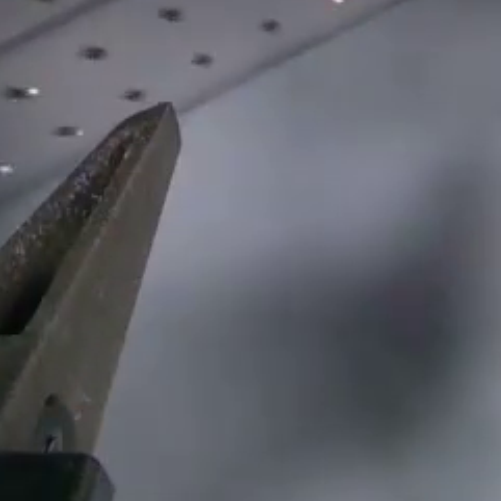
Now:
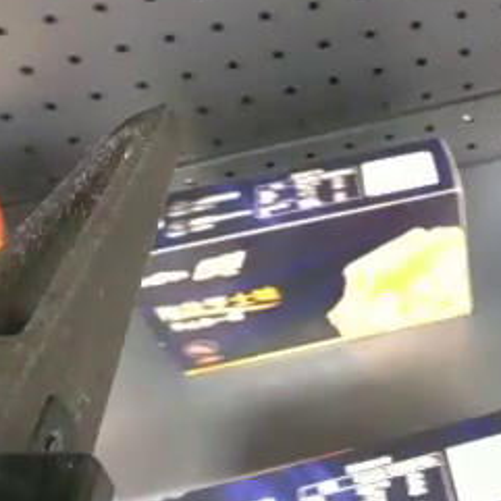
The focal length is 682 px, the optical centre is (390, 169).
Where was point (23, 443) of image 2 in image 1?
on the gripper
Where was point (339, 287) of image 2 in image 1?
out of view
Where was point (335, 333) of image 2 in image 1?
out of view
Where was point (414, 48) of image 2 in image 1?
out of view
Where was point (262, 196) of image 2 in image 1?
out of view
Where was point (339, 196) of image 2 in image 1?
out of view
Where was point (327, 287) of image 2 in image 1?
out of view
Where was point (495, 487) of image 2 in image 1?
out of view
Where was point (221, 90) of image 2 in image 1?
out of view
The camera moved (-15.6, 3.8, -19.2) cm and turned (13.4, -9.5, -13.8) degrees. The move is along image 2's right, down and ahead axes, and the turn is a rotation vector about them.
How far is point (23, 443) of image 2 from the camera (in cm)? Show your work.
In image 1: it moves with the camera, so can't triangulate
Depth ~ 6.9 cm
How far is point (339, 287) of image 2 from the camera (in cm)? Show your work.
In image 1: out of view, so can't triangulate
Depth ~ 33.7 cm
